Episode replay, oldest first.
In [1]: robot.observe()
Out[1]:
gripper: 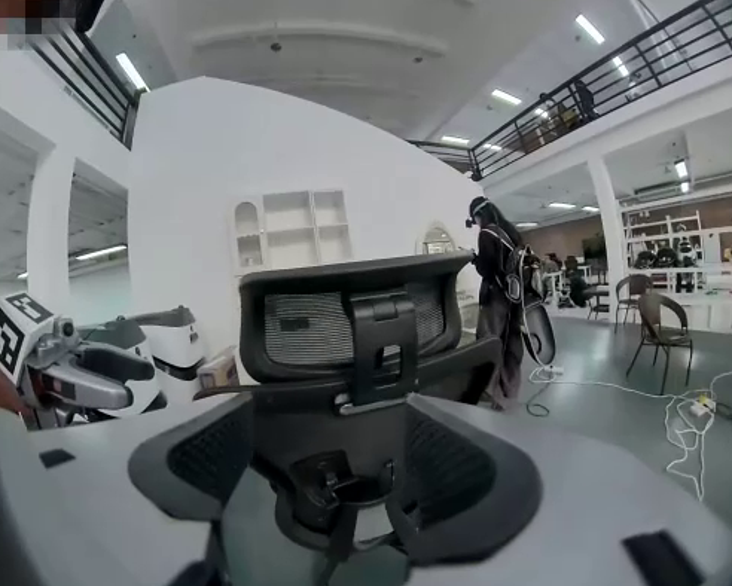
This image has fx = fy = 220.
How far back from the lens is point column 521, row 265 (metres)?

roughly 1.39 m

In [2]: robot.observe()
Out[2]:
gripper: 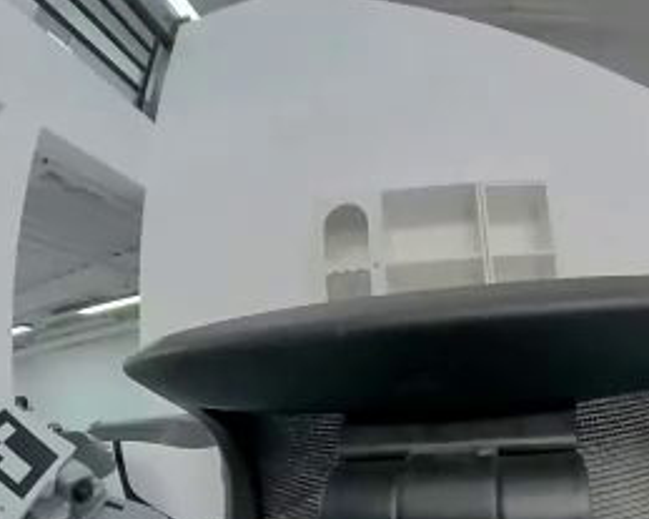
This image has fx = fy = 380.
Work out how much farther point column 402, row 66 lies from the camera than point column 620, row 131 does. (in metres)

roughly 0.47 m

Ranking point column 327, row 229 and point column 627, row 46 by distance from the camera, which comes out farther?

point column 627, row 46

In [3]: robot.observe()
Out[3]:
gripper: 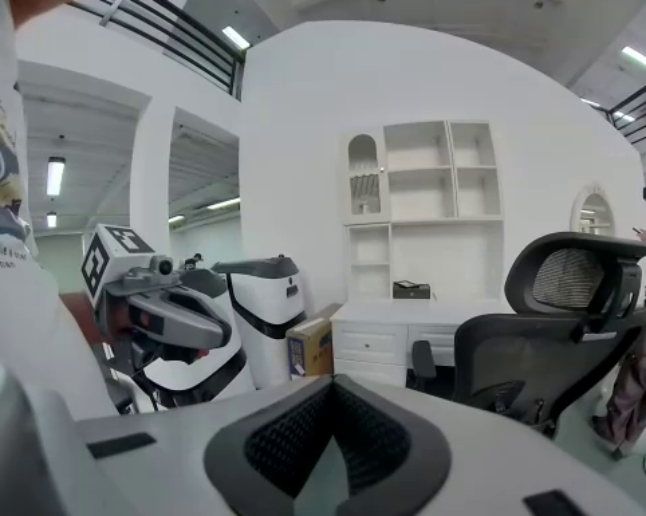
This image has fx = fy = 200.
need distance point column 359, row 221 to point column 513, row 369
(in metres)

roughly 1.10 m

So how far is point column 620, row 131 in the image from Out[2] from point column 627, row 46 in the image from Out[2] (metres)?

roughly 4.25 m

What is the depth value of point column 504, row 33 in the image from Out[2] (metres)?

roughly 1.97 m

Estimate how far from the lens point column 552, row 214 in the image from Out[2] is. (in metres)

roughly 1.35 m

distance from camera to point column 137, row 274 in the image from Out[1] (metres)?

roughly 1.42 m

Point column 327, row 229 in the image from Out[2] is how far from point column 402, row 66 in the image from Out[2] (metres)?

roughly 1.06 m

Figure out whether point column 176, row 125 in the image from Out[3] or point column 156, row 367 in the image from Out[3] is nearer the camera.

point column 156, row 367 in the image from Out[3]

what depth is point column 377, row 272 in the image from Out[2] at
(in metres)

roughly 1.51 m

